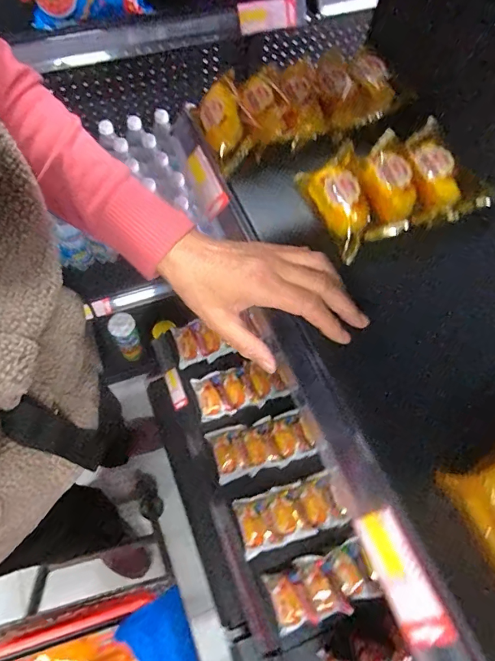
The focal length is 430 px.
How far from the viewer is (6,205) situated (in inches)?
9.86

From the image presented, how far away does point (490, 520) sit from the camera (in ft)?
0.982

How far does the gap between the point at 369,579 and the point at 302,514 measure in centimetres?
15.7

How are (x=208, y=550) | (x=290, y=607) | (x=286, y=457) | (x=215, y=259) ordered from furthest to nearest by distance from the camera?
(x=208, y=550), (x=286, y=457), (x=290, y=607), (x=215, y=259)

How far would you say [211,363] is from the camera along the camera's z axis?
0.969 m

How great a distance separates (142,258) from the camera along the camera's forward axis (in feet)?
1.238

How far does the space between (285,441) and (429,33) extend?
2.589 ft

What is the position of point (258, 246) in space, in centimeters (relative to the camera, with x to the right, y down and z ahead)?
(0.9, -7.4, 37.9)

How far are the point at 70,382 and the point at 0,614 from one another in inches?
26.99

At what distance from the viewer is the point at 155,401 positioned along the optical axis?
1.251 meters

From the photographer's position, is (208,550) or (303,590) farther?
(208,550)

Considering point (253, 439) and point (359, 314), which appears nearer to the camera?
point (359, 314)

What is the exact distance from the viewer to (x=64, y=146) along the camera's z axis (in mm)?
353

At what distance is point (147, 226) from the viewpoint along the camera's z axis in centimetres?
37.4

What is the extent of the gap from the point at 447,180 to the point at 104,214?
13.19 inches

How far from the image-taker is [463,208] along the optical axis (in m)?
0.439

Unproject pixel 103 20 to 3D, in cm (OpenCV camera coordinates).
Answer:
(-20.1, -43.1, 58.3)

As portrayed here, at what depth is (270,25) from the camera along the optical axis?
65.5 centimetres

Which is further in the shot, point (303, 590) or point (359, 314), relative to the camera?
point (303, 590)

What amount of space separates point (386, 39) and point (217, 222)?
2.052 feet

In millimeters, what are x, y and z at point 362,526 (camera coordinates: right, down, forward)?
(93, 159, 360)

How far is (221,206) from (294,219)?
0.085 m

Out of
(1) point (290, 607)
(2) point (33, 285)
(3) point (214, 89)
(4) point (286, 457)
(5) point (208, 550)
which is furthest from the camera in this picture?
(5) point (208, 550)
